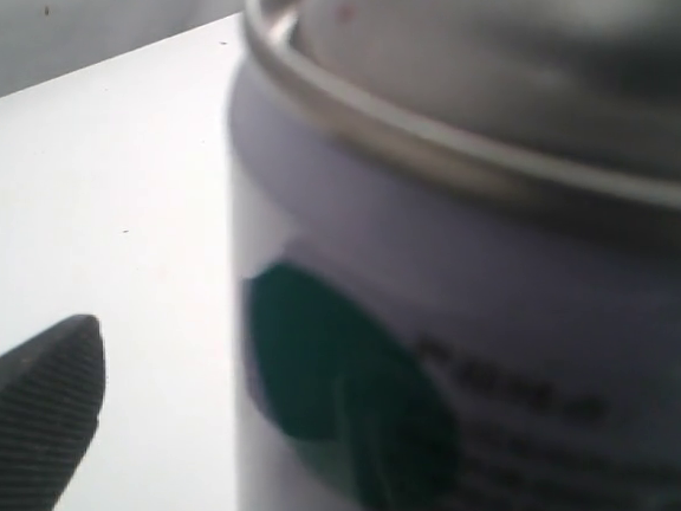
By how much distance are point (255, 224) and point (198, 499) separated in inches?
4.67

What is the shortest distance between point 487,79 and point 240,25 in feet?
0.635

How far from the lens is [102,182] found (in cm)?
25.9

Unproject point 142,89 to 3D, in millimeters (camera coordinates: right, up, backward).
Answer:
(-116, 97, -336)

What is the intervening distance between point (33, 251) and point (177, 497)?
11.7 centimetres

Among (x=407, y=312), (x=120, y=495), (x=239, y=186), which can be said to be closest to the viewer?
(x=120, y=495)

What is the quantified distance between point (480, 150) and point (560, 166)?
42 mm

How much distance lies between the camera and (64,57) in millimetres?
424

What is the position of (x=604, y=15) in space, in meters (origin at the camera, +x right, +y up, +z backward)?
(0.164, 0.149, -0.358)

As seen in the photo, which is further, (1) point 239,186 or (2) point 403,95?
(2) point 403,95

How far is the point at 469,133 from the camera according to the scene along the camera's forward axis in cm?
33.3

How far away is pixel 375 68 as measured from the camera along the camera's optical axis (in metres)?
0.399

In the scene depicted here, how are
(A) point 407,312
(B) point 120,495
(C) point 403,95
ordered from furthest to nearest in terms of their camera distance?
(C) point 403,95, (A) point 407,312, (B) point 120,495

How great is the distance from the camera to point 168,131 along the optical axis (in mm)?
301

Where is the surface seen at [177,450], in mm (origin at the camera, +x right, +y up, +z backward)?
(-45, -53, -164)

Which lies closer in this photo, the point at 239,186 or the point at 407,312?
the point at 407,312

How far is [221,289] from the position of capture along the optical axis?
0.702ft

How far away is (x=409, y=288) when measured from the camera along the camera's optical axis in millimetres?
223

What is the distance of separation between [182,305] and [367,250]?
0.077 meters

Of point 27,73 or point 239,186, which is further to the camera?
point 27,73

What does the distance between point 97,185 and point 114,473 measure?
14.2cm

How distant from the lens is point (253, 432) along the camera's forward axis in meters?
0.173

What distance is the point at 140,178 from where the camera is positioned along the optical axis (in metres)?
0.265
